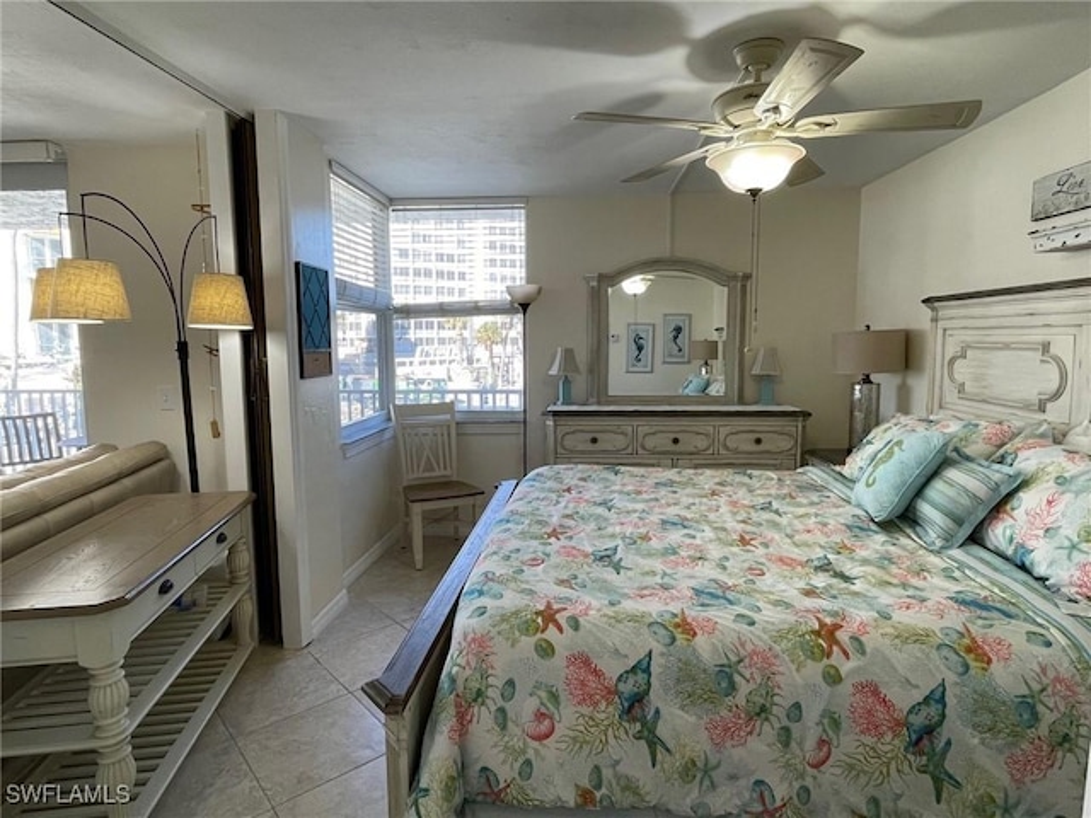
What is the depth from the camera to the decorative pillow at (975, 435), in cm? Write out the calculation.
Edge pixels: (930, 420), (1021, 428)
Real span parallel to the image plane: about 35.2 cm
Span in pixels = sqrt((1021 - 930)^2 + (428 - 420)^2) = 91 px
Focal length: about 570 px
Distance from the camera = focal length * real span / span in pixels = 570 * 35.2 / 91 = 220.5 cm
